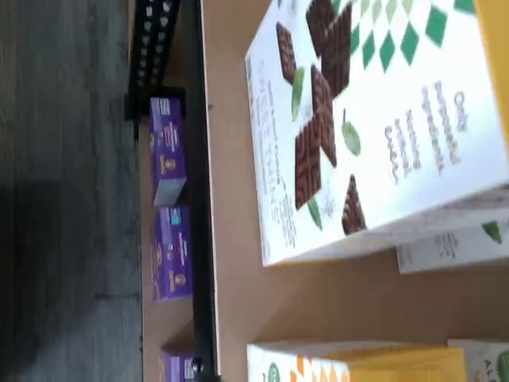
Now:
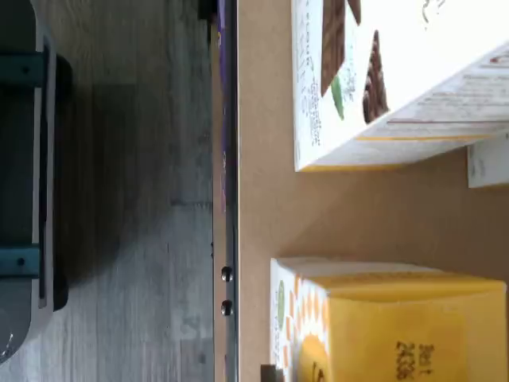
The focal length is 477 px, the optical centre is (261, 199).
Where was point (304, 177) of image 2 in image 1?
[271, 270]
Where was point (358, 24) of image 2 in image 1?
[334, 166]
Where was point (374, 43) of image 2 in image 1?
[351, 183]
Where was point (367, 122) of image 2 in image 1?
[347, 234]
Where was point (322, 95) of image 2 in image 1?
[297, 209]
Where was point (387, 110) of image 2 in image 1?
[365, 227]
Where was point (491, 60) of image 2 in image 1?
[443, 207]
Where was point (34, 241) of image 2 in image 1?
out of view
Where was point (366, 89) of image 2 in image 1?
[344, 212]
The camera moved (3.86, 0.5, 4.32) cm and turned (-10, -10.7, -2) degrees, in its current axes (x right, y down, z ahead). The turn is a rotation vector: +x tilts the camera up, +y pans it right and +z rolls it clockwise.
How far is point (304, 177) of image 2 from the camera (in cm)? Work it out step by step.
Same point in image 1: (271, 270)
Lens distortion: small
Without the rotation = (271, 270) rotated by (10, 10.7, 2) degrees = (360, 188)
Disparity in x = 360 - 304 = 56 px
Pixels from centre = 360 - 261 = 99 px
Depth = (focal length * move right - pixels from centre * move ahead) / disparity = (477 * 3.86 - 99 * 4.32) / 56 = (1841.22 - 427.68) / 56 = 1413.54 / 56 = 25.2 cm
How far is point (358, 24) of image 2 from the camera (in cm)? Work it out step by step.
Same point in image 1: (334, 166)
Lens distortion: small
Without the rotation = (334, 166) rotated by (10, 10.7, 2) degrees = (435, 81)
Disparity in x = 435 - 358 = 77 px
Pixels from centre = 435 - 261 = 174 px
Depth = (focal length * move right - pixels from centre * move ahead) / disparity = (477 * 3.86 - 174 * 4.32) / 77 = (1841.22 - 751.68) / 77 = 1089.54 / 77 = 14.1 cm
